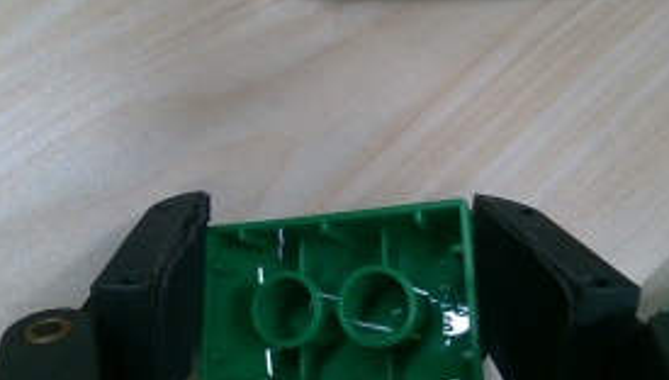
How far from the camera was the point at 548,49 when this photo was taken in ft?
0.464

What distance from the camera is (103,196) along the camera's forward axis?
108mm

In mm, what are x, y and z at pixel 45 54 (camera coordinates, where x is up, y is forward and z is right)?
(30, 114, -65)

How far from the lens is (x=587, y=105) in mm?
139

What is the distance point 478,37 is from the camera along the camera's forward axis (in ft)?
0.454

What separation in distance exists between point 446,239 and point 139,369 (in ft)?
0.162

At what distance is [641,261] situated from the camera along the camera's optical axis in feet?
0.422

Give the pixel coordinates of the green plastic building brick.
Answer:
[344,308]

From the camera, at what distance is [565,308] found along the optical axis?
7.2cm

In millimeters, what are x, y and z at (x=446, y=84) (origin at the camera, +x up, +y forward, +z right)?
(26, 132, 27)

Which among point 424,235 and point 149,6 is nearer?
point 424,235

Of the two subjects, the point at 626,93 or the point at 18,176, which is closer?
the point at 18,176

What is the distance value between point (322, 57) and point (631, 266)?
3.45 inches

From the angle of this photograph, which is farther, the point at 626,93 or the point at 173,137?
the point at 626,93

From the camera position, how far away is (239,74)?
0.401 feet

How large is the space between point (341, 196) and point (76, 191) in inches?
2.23

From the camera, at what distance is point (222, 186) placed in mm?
114
